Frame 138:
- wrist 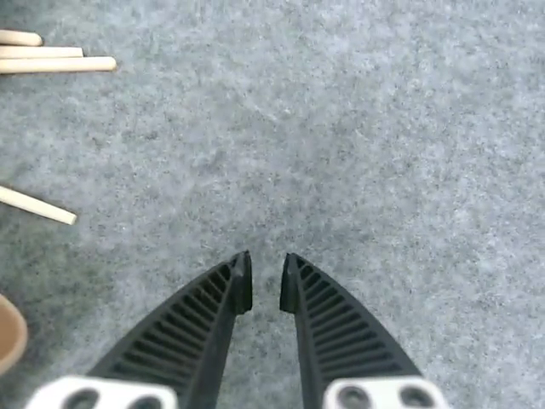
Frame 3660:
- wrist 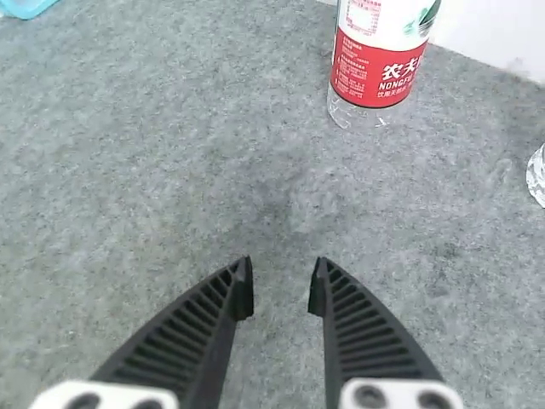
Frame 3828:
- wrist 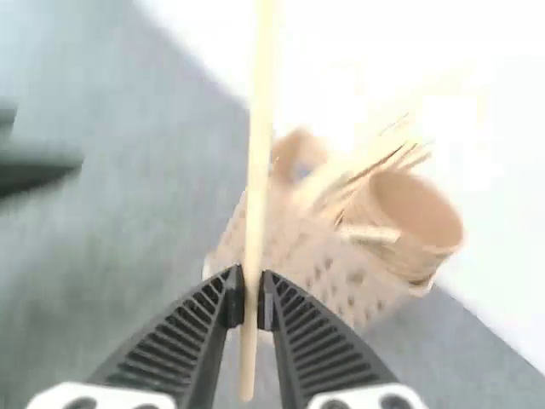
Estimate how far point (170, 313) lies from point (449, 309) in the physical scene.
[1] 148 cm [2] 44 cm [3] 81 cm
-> [2]
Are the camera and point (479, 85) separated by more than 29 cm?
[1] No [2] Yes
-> [2]
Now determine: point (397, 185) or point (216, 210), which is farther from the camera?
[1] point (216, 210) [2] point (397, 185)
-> [1]
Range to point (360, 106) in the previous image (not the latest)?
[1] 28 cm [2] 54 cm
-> [1]
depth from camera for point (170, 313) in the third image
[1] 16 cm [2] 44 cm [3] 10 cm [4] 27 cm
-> [3]
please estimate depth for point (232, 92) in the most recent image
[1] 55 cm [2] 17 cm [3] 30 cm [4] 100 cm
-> [1]
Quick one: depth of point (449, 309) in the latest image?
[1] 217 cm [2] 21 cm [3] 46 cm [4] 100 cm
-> [3]
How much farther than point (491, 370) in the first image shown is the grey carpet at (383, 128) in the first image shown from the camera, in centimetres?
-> 3 cm
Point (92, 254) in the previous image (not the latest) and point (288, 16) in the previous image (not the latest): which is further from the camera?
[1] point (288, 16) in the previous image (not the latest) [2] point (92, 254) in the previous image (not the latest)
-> [1]
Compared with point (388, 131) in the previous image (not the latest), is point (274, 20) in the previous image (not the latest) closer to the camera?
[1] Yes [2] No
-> [2]
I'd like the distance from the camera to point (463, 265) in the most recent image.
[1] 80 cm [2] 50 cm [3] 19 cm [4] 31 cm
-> [2]
